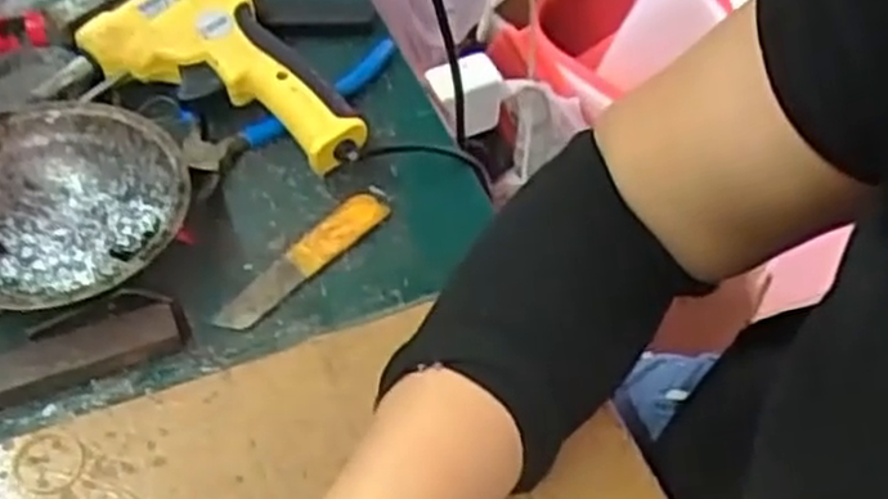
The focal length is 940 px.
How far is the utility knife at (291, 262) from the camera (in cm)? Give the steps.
Opposite edges: (220, 328), (381, 197)
Actual size across the view: about 9.9 cm
Size in pixels = sqrt((381 - 220)^2 + (328 - 197)^2) = 208 px
Depth = focal length * actual size / size in pixels = 940 * 9.9 / 208 = 44.7 cm
